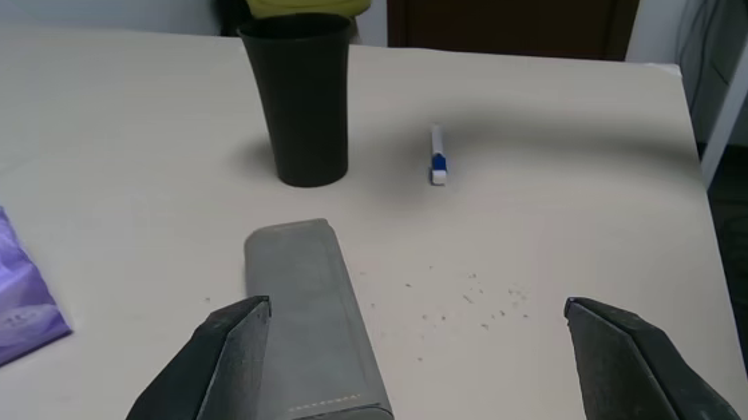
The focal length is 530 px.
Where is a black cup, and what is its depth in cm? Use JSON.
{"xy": [296, 51], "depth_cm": 34.8}
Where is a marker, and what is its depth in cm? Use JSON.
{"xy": [439, 162], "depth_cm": 42.9}
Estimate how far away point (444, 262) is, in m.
0.34
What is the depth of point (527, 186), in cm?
41.5
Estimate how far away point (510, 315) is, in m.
0.30
